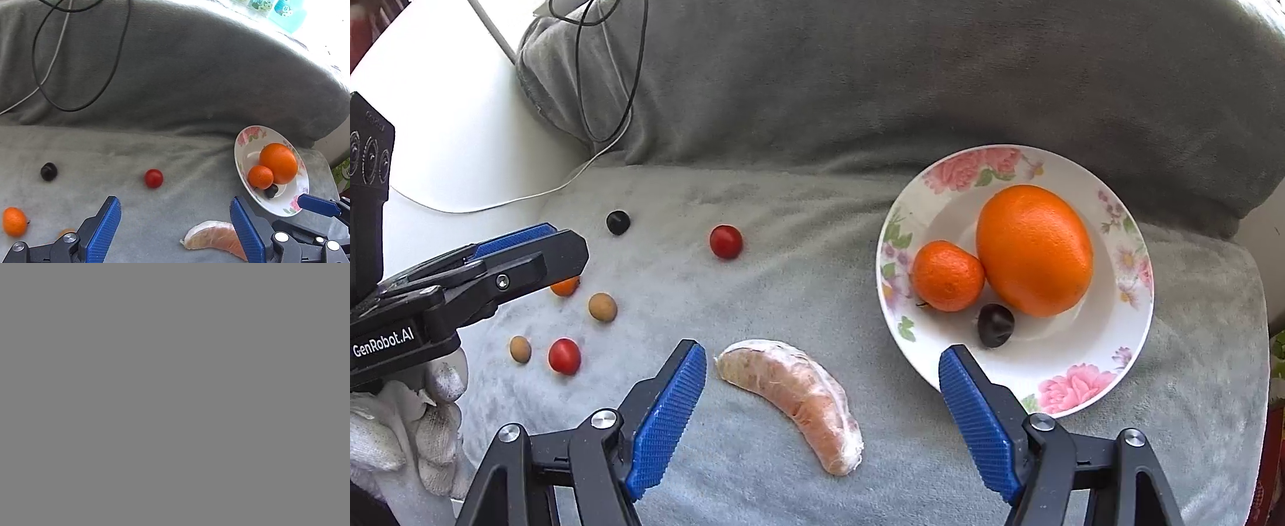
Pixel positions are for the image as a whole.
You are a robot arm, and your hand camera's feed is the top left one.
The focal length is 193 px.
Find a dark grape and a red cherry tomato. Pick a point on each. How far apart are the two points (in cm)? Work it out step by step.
Dark grape: pixel (48, 171), depth ~ 20.5 cm
Red cherry tomato: pixel (153, 178), depth ~ 24.4 cm
Offset in the image plane ~ 13.4 cm
Depth offset = 24.4 - 20.5 = 3.9 cm
Total distance = sqrt(offset in the image plane**2 + depth offset**2) = sqrt(13.4**2 + 3.9**2) = 14.0 cm
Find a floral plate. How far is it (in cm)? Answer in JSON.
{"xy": [242, 141], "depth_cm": 31.8}
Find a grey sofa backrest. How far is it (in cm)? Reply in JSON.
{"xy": [179, 65], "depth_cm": 23.8}
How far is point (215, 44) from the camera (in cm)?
21.5
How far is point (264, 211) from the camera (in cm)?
28.1
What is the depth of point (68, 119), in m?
0.282
